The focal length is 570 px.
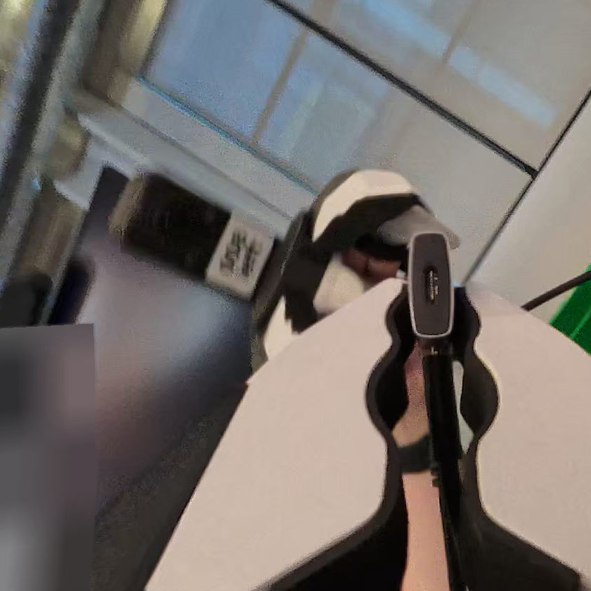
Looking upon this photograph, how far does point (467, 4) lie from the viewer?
265.2 cm

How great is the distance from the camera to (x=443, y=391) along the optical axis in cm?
11.8

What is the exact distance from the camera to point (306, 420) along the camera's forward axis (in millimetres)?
89

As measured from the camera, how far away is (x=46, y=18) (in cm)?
257.6

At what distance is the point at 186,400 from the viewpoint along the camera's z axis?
5.993ft

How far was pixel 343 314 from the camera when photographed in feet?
0.377

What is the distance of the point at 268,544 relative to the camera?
0.071m

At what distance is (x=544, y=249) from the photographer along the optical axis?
8.899 ft
